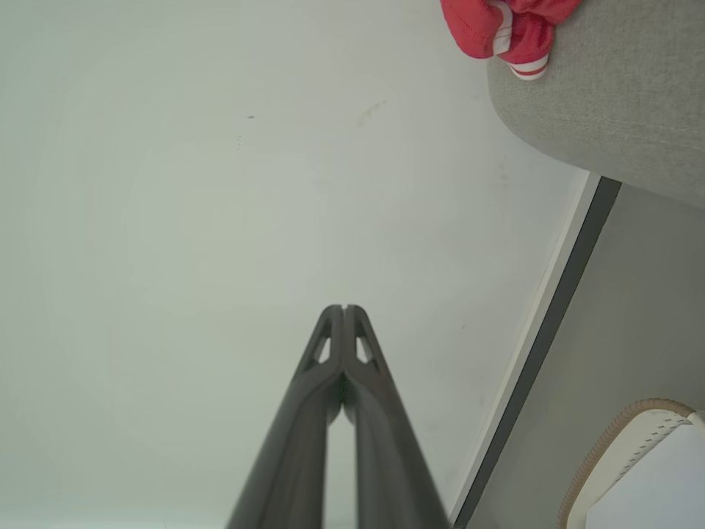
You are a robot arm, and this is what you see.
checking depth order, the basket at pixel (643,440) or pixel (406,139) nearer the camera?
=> Closer: the basket at pixel (643,440)
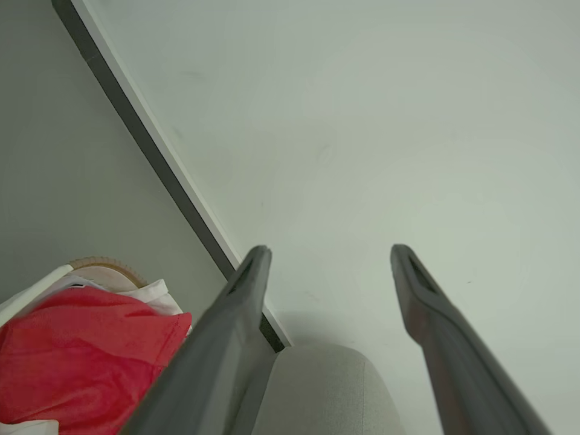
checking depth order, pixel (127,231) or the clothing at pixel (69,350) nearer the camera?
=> Closer: the clothing at pixel (69,350)
